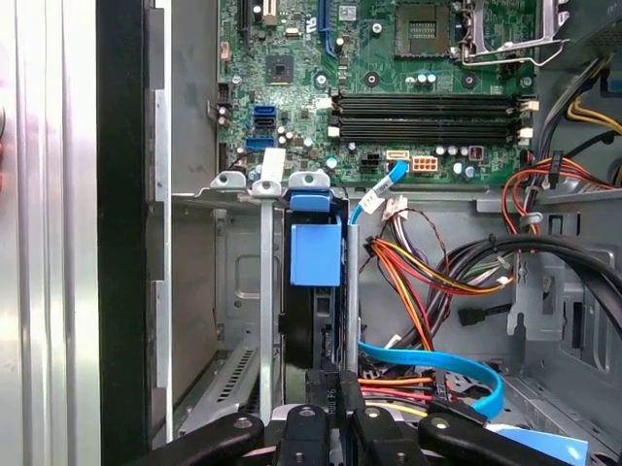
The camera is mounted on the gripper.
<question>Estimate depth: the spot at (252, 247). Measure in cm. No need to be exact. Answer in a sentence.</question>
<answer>Its depth is about 32 centimetres.</answer>
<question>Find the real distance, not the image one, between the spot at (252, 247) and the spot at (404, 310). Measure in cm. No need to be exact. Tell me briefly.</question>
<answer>Approximately 14 centimetres.</answer>
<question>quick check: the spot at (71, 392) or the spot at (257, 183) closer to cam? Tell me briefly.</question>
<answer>The spot at (257, 183).</answer>
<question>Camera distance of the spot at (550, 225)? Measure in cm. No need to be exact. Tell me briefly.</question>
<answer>Close to 27 centimetres.</answer>
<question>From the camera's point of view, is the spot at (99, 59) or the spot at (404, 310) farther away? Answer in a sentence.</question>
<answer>The spot at (404, 310) lies farther out.</answer>
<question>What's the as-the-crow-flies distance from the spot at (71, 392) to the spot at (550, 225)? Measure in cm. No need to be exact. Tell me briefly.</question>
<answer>Somewhere around 41 centimetres.</answer>
